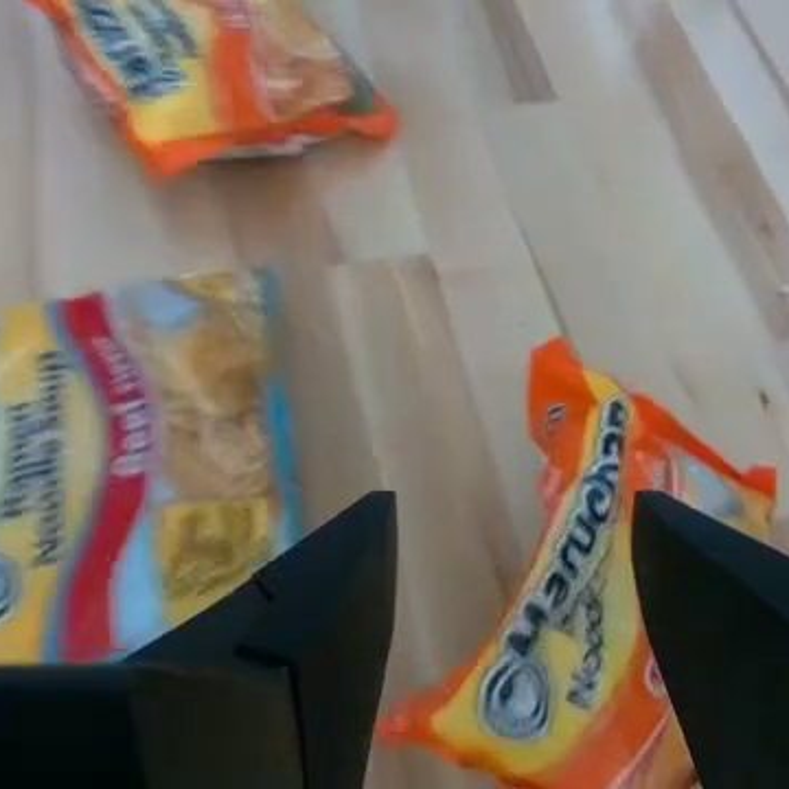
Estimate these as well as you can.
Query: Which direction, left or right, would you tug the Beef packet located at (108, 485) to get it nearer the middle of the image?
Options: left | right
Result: right
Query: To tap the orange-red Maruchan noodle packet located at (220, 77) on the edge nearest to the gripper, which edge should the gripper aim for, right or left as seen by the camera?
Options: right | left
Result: right
